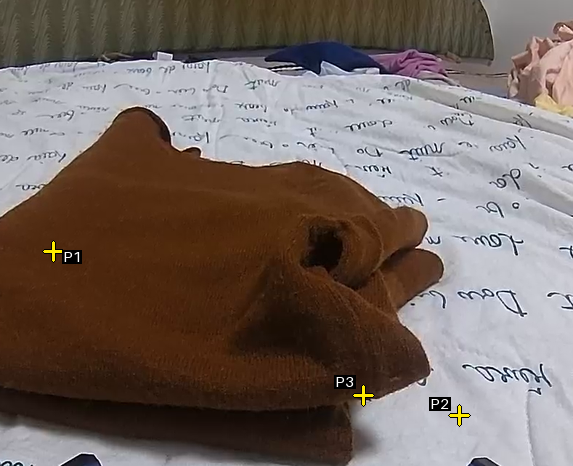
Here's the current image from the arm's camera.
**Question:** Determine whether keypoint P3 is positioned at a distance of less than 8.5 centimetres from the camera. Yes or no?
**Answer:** No.

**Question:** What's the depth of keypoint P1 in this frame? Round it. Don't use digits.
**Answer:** Twenty-three centimetres.

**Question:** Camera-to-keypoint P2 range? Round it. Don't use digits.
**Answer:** Twenty centimetres.

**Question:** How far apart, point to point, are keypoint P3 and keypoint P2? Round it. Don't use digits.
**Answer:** Six centimetres.

